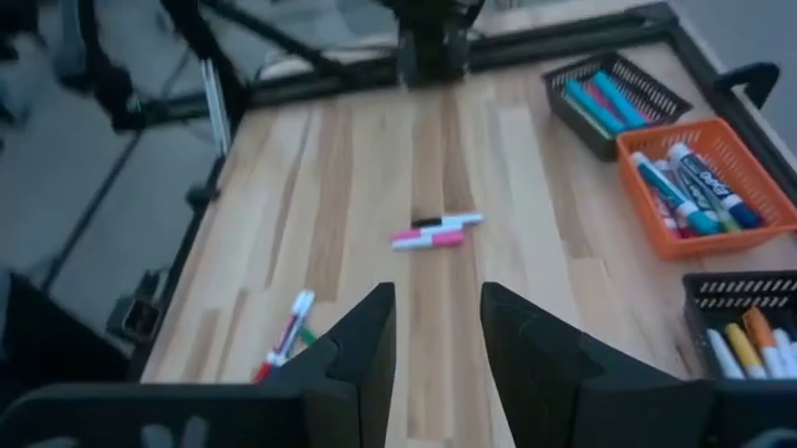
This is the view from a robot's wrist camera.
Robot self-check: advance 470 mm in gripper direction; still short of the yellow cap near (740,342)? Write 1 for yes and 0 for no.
0
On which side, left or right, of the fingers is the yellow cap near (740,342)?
Right
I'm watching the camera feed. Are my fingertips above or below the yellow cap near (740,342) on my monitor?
Above
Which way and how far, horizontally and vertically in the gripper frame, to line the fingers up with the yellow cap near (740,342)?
285 mm right, 163 mm down
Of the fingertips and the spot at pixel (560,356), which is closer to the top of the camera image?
The fingertips
